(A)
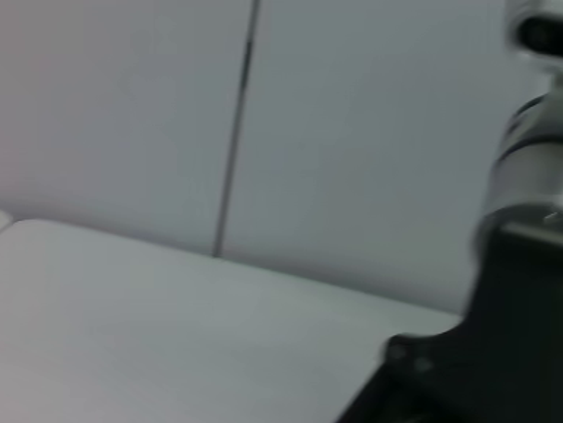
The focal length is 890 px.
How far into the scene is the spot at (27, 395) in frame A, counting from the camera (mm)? 567 mm
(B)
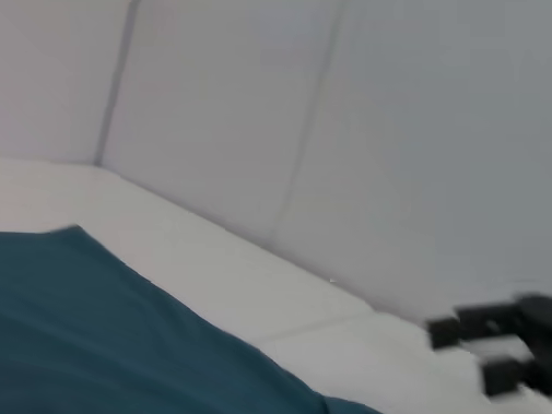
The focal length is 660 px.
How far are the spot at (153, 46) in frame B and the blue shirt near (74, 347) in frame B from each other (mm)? 698 mm
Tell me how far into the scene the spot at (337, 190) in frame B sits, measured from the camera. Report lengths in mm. 921 mm
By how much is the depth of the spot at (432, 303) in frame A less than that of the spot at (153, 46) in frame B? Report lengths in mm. 259 mm
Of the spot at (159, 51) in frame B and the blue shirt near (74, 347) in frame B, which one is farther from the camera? the spot at (159, 51) in frame B
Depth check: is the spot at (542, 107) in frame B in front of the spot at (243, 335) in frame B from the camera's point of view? no
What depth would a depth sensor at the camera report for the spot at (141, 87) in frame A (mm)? 818 mm
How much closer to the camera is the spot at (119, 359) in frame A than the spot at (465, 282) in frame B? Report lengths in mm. 194 mm
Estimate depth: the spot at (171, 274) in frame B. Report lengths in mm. 749 mm
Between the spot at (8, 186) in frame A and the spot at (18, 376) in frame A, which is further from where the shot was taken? the spot at (8, 186) in frame A
